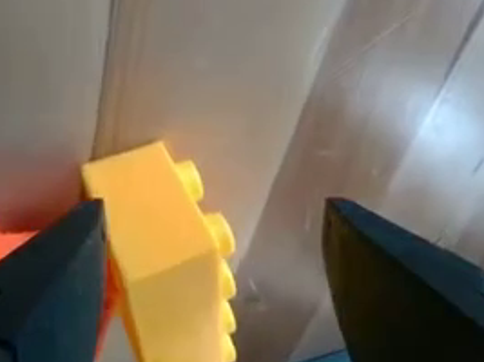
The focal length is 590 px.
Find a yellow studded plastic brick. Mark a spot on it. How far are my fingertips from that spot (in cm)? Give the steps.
Where the fingertips would meet: at (222, 223), depth ≈ 10.9 cm
Yellow studded plastic brick: at (173, 241), depth ≈ 11.4 cm
Forward = object depth − fingertip depth = 11.4 − 10.9 = 0.5 cm
Right of the fingertips ≈ -0.9 cm
Down from the fingertips ≈ 0.4 cm
Total distance = √(forward² + right² + down²) = √(0.5² + (-0.9)² + 0.4²) = 1.1 cm
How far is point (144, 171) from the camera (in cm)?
12.4
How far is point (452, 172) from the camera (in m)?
0.187
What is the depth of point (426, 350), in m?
0.072
